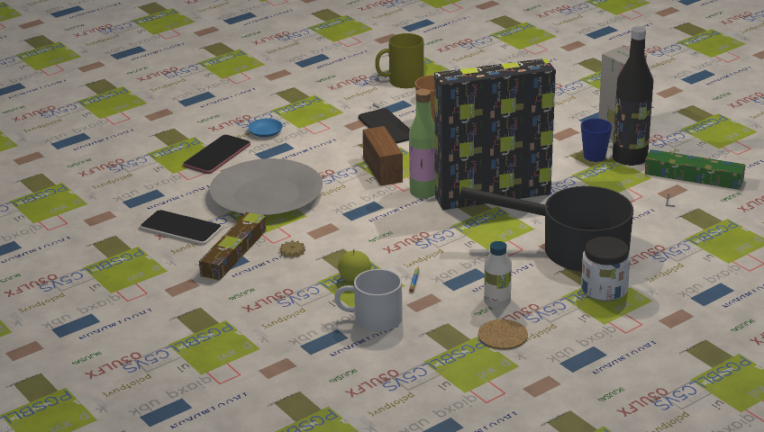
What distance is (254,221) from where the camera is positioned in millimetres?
3151

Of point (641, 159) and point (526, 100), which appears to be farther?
point (641, 159)

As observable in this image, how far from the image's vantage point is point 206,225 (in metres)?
3.20

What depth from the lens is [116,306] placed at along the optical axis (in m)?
2.97

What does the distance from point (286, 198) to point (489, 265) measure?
0.57m

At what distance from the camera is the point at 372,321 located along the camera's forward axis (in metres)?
2.87

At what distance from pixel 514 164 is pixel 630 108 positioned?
291 mm

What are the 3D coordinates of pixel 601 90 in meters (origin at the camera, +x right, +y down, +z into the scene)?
(0.480, -0.275, 3.459)

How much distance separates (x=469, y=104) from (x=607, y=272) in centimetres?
46.3

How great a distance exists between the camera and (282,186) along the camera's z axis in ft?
10.94

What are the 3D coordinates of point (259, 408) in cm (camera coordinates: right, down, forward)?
(-21.0, 32.8, 269.4)

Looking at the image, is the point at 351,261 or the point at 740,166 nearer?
the point at 351,261

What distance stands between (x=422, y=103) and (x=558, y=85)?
631mm

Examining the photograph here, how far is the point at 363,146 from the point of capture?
3.42 m

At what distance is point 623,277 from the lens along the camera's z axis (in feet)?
9.60

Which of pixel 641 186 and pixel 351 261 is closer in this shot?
pixel 351 261

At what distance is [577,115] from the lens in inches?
141.43
